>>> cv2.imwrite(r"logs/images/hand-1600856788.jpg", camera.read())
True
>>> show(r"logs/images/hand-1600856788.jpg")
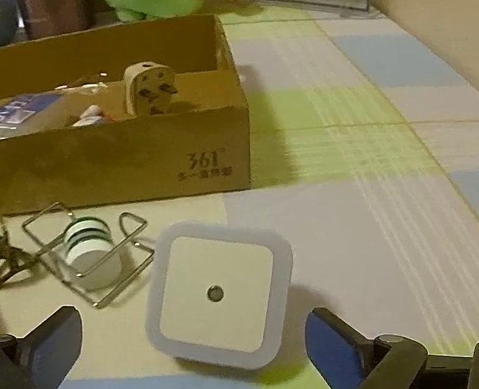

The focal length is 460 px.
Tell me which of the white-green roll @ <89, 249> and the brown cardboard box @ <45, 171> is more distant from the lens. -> brown cardboard box
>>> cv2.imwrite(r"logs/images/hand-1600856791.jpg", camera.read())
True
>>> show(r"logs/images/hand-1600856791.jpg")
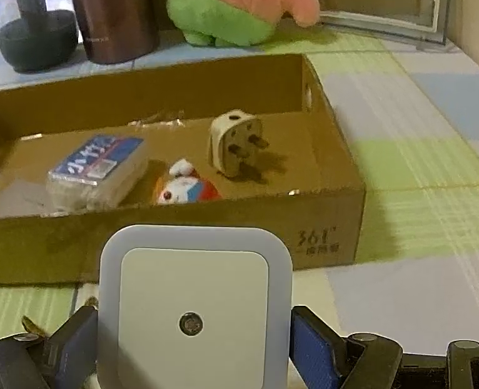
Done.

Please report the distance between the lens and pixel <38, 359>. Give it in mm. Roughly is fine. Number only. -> 91
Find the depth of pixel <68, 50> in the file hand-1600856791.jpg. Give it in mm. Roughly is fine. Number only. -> 635
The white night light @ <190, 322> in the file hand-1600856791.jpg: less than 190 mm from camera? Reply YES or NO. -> YES
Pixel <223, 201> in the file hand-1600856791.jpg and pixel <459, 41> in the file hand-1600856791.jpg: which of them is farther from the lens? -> pixel <459, 41> in the file hand-1600856791.jpg
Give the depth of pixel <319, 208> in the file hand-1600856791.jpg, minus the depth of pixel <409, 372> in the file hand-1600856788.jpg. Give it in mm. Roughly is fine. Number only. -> 201
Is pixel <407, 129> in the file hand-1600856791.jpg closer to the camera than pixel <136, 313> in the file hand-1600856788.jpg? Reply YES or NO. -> NO
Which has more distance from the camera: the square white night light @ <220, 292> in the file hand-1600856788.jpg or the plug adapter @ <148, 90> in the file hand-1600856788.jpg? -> plug adapter
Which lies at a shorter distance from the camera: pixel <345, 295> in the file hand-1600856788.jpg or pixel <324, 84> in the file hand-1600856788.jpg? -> pixel <345, 295> in the file hand-1600856788.jpg
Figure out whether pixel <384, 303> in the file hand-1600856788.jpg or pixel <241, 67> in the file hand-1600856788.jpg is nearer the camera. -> pixel <384, 303> in the file hand-1600856788.jpg
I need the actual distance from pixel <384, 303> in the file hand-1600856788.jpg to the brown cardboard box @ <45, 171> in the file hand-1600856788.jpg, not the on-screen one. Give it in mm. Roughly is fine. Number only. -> 232
